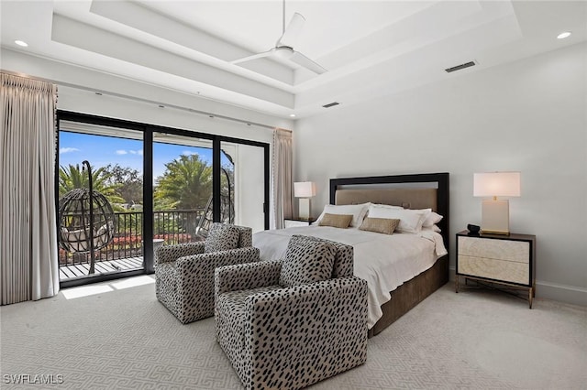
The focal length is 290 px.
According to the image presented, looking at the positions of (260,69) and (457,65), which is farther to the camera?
(260,69)

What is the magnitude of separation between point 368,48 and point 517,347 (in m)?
3.62

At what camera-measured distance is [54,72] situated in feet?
11.0

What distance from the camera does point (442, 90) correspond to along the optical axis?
400 cm

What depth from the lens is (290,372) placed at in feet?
5.62

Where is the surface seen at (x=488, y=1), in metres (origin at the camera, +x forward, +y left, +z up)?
(2.79, -1.88, 1.87)

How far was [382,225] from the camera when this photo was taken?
364 centimetres

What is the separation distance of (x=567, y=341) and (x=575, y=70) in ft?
8.87

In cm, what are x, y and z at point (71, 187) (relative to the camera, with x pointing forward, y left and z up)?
(376, 288, 10)

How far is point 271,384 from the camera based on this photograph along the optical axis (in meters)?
1.66

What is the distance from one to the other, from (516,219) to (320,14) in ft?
10.9

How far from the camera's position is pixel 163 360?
2064 mm

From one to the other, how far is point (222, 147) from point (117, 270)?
252 centimetres

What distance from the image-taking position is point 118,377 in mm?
1874

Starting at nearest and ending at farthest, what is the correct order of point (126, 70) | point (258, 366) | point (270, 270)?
point (258, 366), point (270, 270), point (126, 70)

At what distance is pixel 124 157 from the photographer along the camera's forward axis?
4.18m

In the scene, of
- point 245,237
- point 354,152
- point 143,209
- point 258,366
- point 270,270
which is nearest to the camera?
point 258,366

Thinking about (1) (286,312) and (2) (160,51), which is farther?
(2) (160,51)

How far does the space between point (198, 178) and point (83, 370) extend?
10.9 ft

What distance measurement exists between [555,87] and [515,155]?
79 cm

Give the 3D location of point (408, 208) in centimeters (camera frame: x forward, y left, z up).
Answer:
(423, -168, -19)

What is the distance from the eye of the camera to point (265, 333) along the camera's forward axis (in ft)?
5.34

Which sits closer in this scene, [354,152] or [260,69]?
[260,69]
